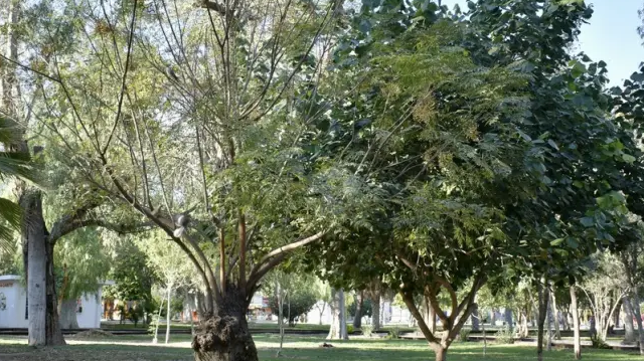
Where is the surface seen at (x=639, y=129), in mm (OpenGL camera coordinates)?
(4816, 777, -12148)

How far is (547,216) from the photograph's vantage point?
36.4ft

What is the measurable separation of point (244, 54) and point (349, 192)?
3.53m

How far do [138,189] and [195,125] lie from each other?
159 centimetres

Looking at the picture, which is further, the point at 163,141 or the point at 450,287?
the point at 450,287

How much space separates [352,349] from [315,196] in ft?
75.3

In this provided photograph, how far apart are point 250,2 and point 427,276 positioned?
17.1ft

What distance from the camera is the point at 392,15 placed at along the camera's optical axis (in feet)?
33.7

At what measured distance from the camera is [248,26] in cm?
1054

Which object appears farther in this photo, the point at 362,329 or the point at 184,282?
the point at 362,329

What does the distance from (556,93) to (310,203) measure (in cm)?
387

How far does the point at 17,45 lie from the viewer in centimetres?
1316

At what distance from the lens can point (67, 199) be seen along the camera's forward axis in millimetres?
18156

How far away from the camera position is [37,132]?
13.2 metres

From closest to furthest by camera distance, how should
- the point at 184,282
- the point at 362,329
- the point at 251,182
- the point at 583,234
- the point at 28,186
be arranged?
the point at 251,182 < the point at 583,234 < the point at 28,186 < the point at 184,282 < the point at 362,329

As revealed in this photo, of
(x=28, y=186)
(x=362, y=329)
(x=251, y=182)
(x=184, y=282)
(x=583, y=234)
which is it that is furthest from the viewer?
(x=362, y=329)

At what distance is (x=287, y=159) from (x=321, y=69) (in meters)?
2.30

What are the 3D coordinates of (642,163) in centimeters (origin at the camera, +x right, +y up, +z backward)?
(475, 25, -1185)

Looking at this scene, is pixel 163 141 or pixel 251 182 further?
pixel 163 141

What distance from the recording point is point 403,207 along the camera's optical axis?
373 inches

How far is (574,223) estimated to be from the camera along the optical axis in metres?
11.1

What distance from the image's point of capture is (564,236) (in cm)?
1023

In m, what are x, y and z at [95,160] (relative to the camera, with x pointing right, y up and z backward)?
(-2.93, 0.26, -10.32)
